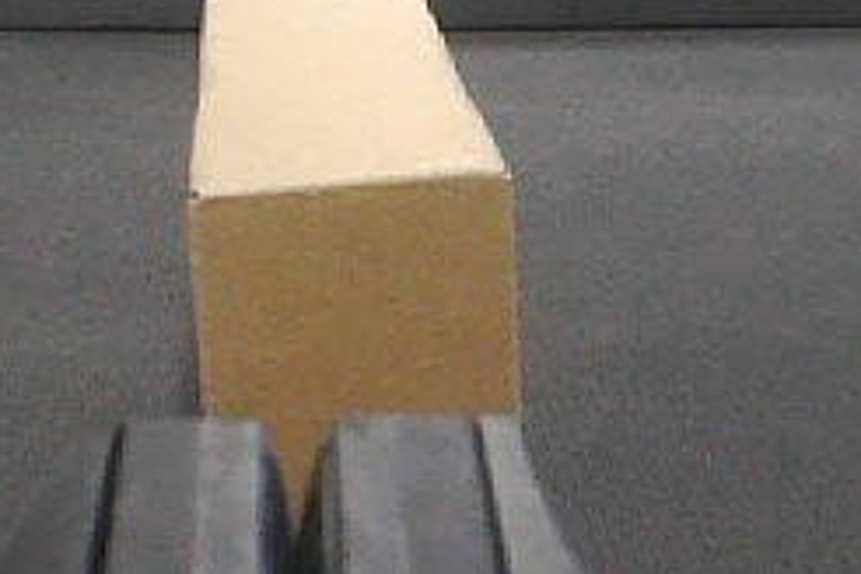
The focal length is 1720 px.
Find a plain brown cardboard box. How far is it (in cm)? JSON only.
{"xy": [348, 176], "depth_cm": 29.5}
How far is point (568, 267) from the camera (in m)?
0.651
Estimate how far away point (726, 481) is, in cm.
49.0
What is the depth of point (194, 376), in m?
0.564
